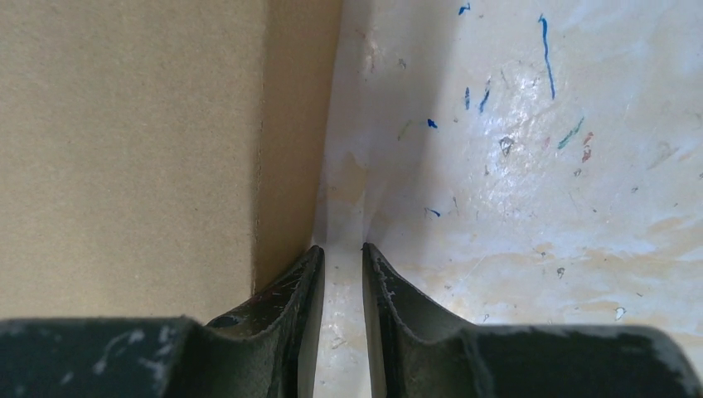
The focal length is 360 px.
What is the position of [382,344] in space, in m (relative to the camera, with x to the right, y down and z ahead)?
(0.007, 0.034, 0.084)

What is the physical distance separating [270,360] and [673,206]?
5.39 inches

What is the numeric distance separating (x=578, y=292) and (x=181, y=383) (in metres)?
0.149

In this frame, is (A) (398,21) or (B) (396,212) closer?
(A) (398,21)

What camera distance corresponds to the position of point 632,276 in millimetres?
132

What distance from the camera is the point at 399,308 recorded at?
0.083 meters

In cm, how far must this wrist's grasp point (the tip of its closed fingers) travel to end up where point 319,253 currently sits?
1.5

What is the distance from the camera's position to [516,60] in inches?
4.29

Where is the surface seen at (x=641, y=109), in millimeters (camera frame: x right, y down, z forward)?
(88, -28, 108)

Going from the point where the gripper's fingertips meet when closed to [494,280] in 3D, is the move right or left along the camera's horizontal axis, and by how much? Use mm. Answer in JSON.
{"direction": "right", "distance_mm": 62}

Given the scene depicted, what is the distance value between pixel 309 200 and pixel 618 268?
0.118m

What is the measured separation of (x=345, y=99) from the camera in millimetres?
125

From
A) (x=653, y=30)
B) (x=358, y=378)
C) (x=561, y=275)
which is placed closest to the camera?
(x=653, y=30)

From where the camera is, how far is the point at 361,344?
0.175 m

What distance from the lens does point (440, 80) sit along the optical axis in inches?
4.56

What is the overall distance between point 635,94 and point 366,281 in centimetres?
10.8

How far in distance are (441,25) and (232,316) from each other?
100mm

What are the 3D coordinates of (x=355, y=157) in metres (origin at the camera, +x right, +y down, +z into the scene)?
(0.001, -0.016, 0.133)

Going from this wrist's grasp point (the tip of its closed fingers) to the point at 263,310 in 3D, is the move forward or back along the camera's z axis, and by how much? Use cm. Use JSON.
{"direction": "back", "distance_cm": 6.8}

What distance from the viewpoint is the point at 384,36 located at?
0.372 feet

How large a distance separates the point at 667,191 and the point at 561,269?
0.043 m

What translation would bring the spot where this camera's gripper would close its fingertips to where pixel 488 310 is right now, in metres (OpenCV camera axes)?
(0.062, 0.026, 0.003)

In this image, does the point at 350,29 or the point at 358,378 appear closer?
the point at 350,29

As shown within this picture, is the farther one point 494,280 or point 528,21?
point 494,280

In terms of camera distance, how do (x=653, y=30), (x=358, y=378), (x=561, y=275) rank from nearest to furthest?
(x=653, y=30), (x=561, y=275), (x=358, y=378)

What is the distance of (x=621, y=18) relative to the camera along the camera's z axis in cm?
9.9

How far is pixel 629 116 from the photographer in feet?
0.358
